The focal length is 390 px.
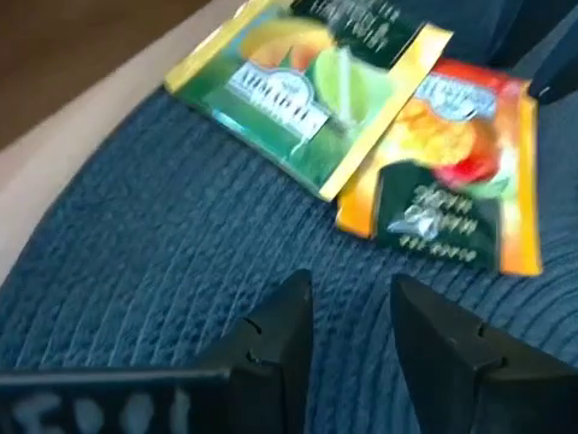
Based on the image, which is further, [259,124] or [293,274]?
[259,124]

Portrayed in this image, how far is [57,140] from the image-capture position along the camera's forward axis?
0.120 metres

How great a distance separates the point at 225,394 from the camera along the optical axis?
36mm

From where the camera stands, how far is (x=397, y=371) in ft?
0.344

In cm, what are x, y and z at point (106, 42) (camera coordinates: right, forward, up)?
(-5.4, 12.1, 5.2)

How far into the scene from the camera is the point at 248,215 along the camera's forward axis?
0.116m

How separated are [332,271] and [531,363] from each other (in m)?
0.061

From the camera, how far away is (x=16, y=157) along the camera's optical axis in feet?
0.384

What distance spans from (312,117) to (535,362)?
0.091 m

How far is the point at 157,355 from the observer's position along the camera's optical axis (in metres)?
0.101

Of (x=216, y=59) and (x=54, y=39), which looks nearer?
(x=54, y=39)

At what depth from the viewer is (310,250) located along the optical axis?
11.4cm

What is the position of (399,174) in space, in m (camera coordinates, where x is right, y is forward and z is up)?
(0.035, 0.122, 0.014)

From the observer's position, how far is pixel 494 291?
115mm

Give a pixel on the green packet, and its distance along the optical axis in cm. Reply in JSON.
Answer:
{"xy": [306, 84], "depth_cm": 12.8}
